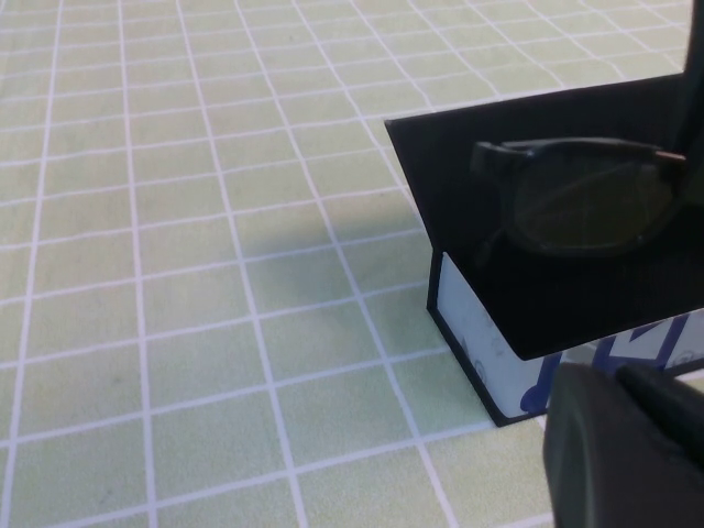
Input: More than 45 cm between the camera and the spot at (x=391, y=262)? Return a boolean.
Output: False
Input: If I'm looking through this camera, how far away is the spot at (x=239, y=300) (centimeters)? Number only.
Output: 30.5
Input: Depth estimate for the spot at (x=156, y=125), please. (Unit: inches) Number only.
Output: 16.5
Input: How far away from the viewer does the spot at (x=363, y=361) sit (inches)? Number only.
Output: 11.0
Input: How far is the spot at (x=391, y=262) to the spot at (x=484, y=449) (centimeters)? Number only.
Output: 10.9
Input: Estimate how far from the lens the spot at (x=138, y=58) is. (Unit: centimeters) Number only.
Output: 48.7
